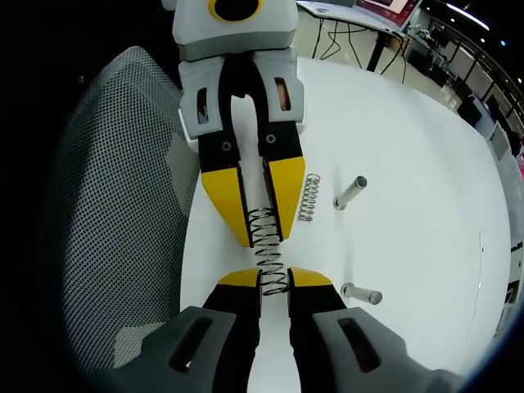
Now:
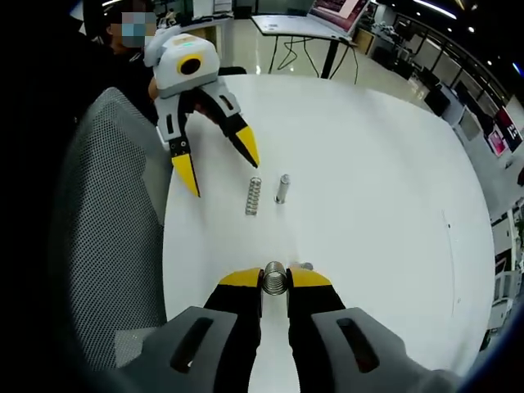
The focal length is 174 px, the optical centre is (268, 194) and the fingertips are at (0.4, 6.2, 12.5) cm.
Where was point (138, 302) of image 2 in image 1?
[148, 301]
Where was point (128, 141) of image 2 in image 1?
[151, 113]
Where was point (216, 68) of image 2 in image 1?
[290, 25]
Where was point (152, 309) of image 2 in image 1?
[164, 309]
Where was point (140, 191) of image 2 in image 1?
[162, 173]
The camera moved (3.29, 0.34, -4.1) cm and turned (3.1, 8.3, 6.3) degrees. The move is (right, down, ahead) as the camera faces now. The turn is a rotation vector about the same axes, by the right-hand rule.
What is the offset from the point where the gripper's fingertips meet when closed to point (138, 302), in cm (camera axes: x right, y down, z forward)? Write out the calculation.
Match in image 1: (148, 301)
Lens distortion: significant, but it mostly cancels in the depth
With the camera's turn undone = (148, 301) rotated by (-3.1, -8.3, -6.3) degrees = (116, 345)
Disparity in y = 345 − 302 = 43 px
Pixels from centre = 345 − 194 = 151 px
Depth = (focal length × move down − pixels from centre × move ahead) / disparity = (174 × 0.34 − 151 × (-4.1)) / 43 = (59.16 − (-619.1)) / 43 = 678.26 / 43 = 15.8 cm
Right of the camera ≈ -18.5 cm
Down from the camera ≈ 15.4 cm
From the fingertips = (right, down, depth) − fingertips = (-18.5, 15.4, 15.8) − (0.4, 6.2, 12.5) = (-18.9, 9.2, 3.3) cm
Between the fingers? no
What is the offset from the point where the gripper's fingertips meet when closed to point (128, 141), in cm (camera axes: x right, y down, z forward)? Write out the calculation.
Match in image 1: (151, 113)
Lens distortion: too large to triangulate
Depth ≈ 18.6 cm
Right of the camera ≈ -20.8 cm
Down from the camera ≈ -7.9 cm
From the fingertips = (right, down, depth) − fingertips = (-20.8, -7.9, 18.6) − (0.4, 6.2, 12.5) = (-21.2, -14.1, 6.1) cm
Between the fingers? no
